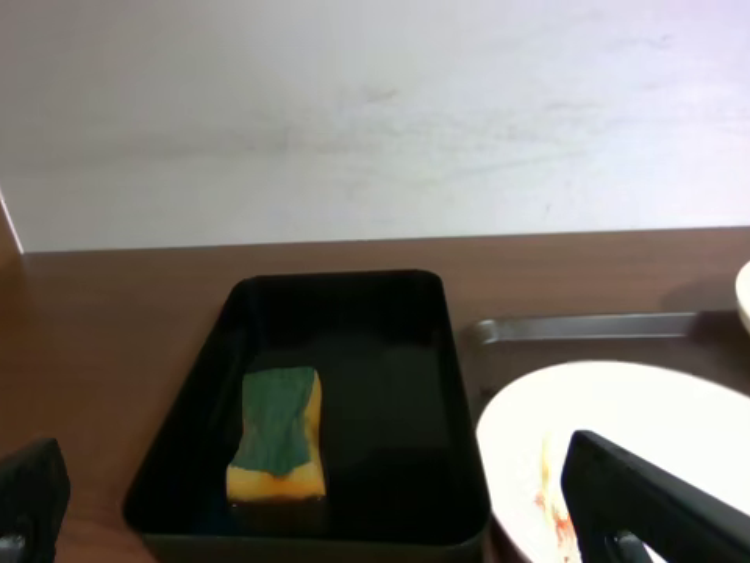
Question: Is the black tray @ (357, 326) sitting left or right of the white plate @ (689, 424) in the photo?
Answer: left

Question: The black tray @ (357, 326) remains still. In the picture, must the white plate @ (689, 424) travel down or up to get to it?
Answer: up

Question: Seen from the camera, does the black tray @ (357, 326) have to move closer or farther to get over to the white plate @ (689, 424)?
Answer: closer

